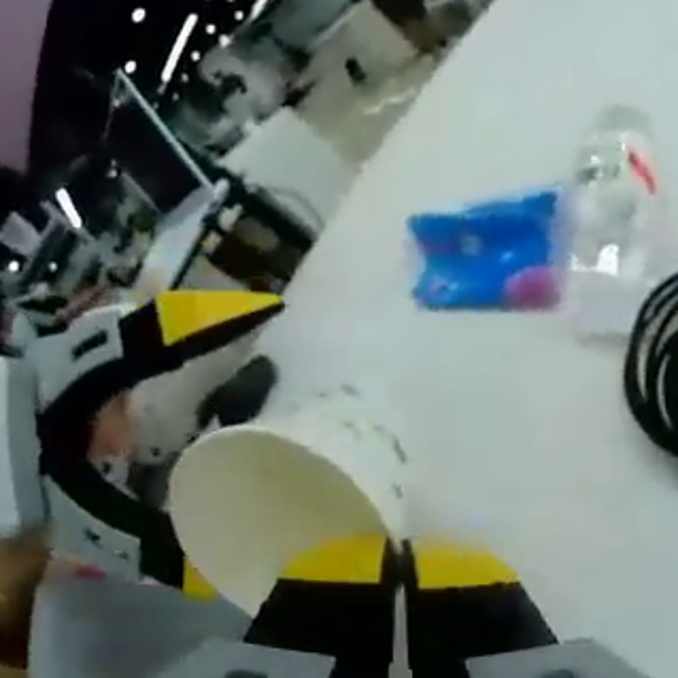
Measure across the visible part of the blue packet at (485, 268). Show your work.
Real size ≈ 7.6 cm
Edge pixels: (485, 202), (485, 309)
Size in the image = 309 − 202 = 107 px
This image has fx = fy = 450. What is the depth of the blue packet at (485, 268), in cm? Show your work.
Distance = focal length × real size / size in the image = 450 × 7.6 / 107 = 32.0 cm
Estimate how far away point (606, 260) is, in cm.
21.4
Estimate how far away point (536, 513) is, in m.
0.205
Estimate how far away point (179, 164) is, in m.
0.565
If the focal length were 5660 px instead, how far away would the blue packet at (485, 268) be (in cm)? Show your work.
Distance = focal length × real size / size in the image = 5660 × 7.6 / 107 = 402.0 cm
